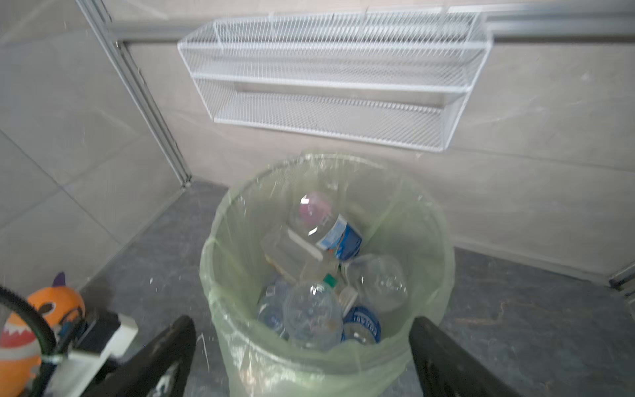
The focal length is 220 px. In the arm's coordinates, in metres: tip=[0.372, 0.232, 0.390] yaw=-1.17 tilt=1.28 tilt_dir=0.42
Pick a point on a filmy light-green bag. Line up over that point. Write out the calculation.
Filmy light-green bag: pixel (422, 220)
Where the gripper would land: (309, 376)
Error right in the image ~ 0.137 m
Error up in the image ~ 0.139 m
Image right, in the arm's axes = (cos(yaw), sin(yaw)) = (cos(-1.17), sin(-1.17)) = (0.390, -0.921)
Image up, in the arm's axes = (-sin(yaw), cos(yaw)) = (0.921, 0.390)
Move = error right * image right + error up * image up = 0.137 * (0.390, -0.921) + 0.139 * (0.921, 0.390) = (0.181, -0.072) m
Target = tip + move = (0.372, 0.232) + (0.181, -0.072) = (0.553, 0.160) m
Length of the move = sqrt(0.181**2 + (-0.072)**2) = 0.195 m
Lined up before the move (within 0.02 m)? 0.195 >= 0.02, so no
